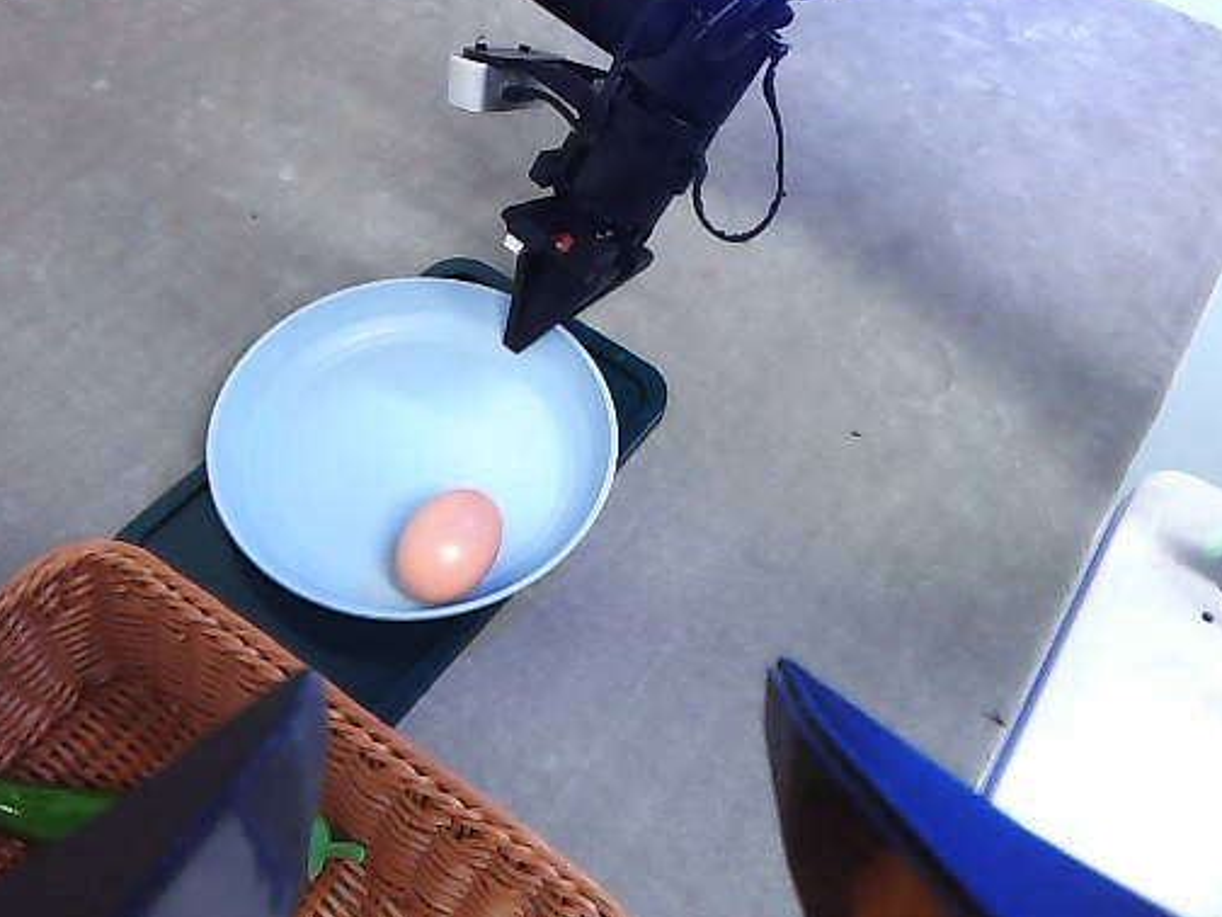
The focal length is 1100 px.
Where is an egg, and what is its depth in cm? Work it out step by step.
Position in the image: (447, 544)
Endpoints: (448, 491), (448, 600)
Span in pixels = 600 − 491 = 109 px
True span ≈ 5.2 cm
Distance = focal length × true span ÷ span in pixels = 1100 × 5.2 ÷ 109 = 52.5 cm
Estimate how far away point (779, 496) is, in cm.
58.6
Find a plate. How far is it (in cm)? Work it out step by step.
Position in the image: (381, 399)
Endpoints: (215, 498), (610, 399)
Span in pixels = √((610 − 215)² + (498 − 399)²) = 407 px
True span ≈ 20.5 cm
Distance = focal length × true span ÷ span in pixels = 1100 × 20.5 ÷ 407 = 55.4 cm
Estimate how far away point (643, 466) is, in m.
0.59
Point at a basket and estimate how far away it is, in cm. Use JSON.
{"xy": [112, 661], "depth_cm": 48.6}
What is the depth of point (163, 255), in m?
0.66
